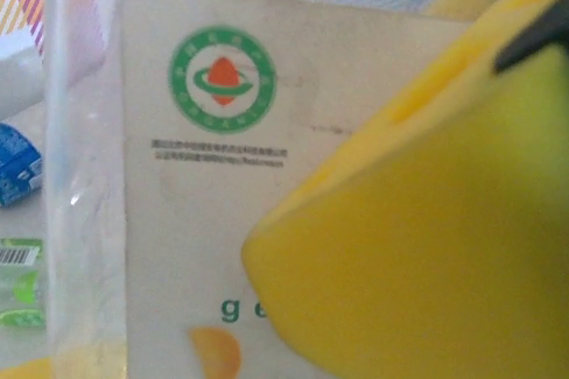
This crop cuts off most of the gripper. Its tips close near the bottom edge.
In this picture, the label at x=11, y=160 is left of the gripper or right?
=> left
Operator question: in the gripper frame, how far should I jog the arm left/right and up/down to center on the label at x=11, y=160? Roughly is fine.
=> left: 29 cm, then down: 7 cm
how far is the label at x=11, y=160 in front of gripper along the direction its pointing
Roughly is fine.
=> approx. 29 cm
